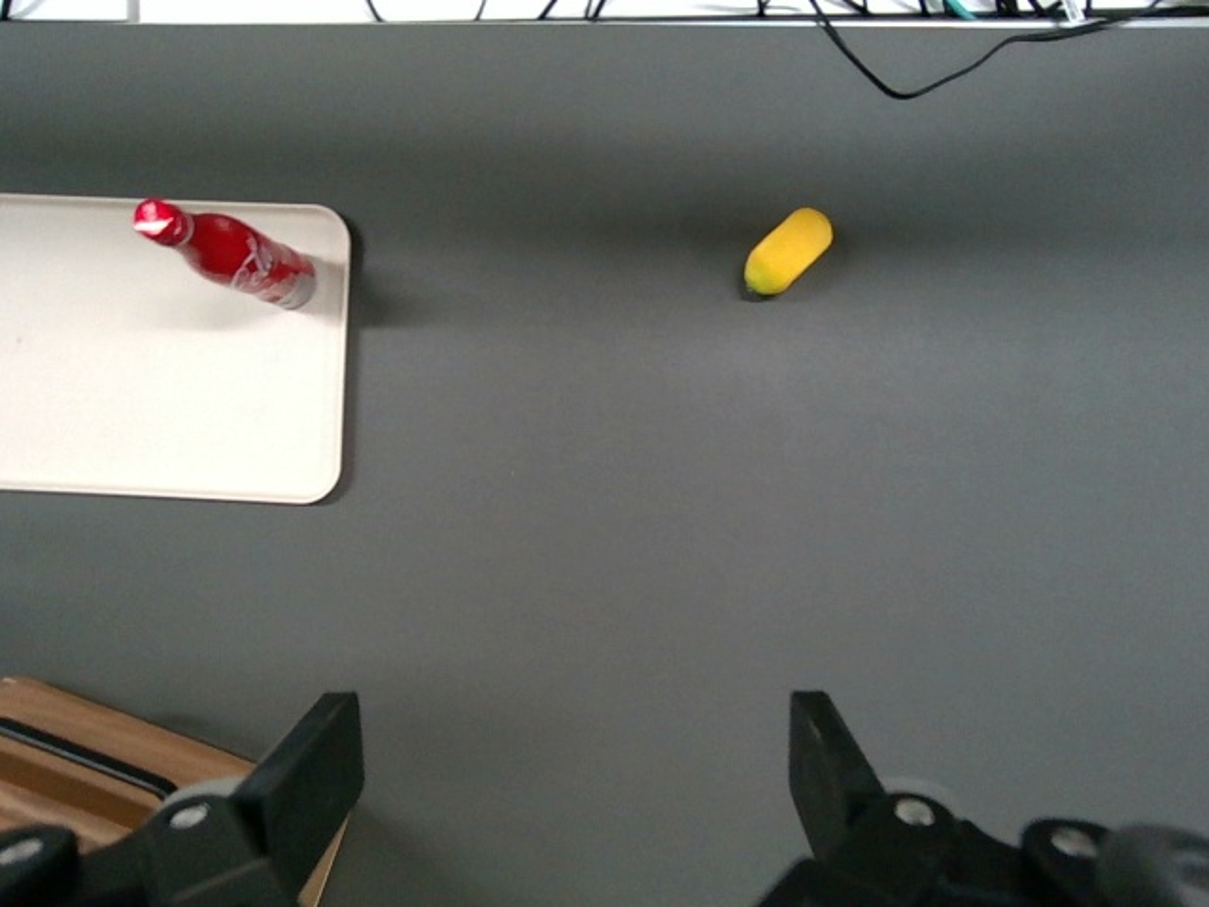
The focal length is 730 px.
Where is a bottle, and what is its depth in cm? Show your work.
Pixel: (220, 246)
Endpoints: (210, 279), (238, 222)
Apparent span = √((238 - 210)² + (279 - 222)²) = 64 px
Actual span ≈ 4.8 cm
Depth = focal length × actual span / apparent span = 730 × 4.8 / 64 = 54.8 cm
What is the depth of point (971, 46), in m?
0.639
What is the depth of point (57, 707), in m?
0.633
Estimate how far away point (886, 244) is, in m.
0.643
